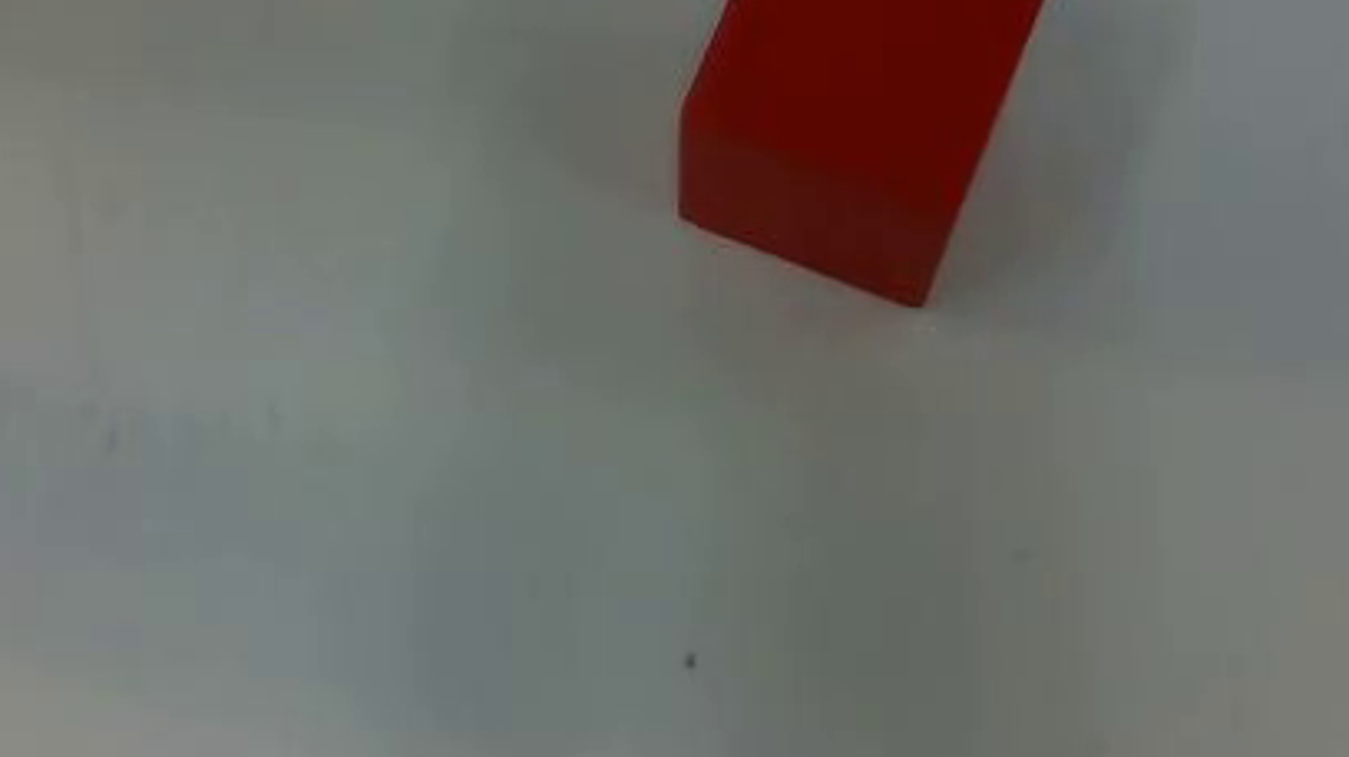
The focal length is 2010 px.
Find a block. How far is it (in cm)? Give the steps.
Location: (874, 34)
Endpoints: (716, 35), (986, 142)
Apparent size = sqrt((986 - 716)**2 + (142 - 35)**2) = 290 px
Real size ~ 4.7 cm
Distance from the camera = focal length * real size / apparent size = 2010 * 4.7 / 290 = 32.6 cm
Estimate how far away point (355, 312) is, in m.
0.368
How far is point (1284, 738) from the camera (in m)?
0.351
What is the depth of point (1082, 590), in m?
0.357
